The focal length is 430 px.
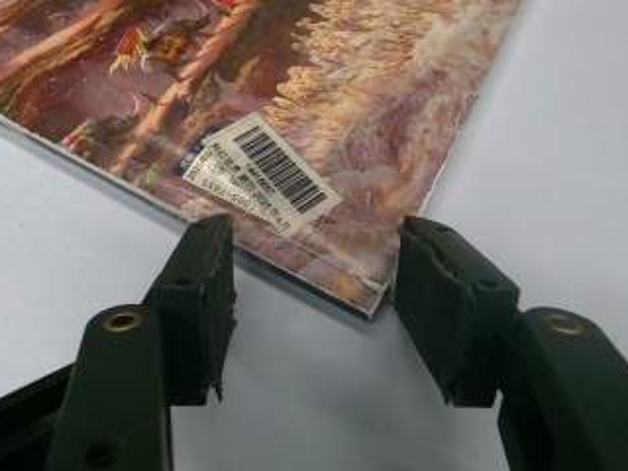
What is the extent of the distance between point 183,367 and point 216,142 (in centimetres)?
6.7

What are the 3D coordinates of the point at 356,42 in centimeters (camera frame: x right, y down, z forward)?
(1.4, -6.6, 14.7)

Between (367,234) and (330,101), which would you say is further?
(330,101)

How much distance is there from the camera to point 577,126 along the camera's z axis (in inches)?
5.54

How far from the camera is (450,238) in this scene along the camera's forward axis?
8.6 centimetres

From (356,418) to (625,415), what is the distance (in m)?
0.053

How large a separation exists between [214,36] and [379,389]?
121 mm

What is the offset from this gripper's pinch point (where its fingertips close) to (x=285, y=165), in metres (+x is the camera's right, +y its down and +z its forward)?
(-0.008, -0.027, 0.000)

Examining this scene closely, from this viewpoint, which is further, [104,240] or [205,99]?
[205,99]

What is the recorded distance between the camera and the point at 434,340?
0.080 metres

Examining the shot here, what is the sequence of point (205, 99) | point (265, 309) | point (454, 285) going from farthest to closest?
point (205, 99)
point (265, 309)
point (454, 285)

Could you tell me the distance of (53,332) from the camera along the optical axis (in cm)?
9.5

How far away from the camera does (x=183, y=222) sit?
111mm

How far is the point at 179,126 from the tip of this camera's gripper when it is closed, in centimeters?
5.7

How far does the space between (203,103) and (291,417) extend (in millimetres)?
92

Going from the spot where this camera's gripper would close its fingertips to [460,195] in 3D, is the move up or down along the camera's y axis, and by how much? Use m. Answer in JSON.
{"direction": "up", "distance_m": 0.020}

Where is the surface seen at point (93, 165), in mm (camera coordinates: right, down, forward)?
(-63, -20, 116)

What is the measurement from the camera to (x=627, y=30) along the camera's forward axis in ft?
0.542

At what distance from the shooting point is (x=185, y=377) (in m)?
0.069

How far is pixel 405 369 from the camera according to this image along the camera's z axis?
0.100 meters

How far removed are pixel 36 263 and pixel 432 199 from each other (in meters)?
0.106

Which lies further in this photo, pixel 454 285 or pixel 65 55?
pixel 65 55

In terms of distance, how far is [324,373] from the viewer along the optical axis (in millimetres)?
97

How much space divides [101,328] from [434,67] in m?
0.131

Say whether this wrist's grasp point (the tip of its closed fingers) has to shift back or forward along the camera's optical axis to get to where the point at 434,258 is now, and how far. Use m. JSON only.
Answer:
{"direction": "back", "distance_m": 0.031}

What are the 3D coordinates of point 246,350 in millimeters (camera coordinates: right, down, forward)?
(-16, 27, 98)

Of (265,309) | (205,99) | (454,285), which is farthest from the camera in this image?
(205,99)
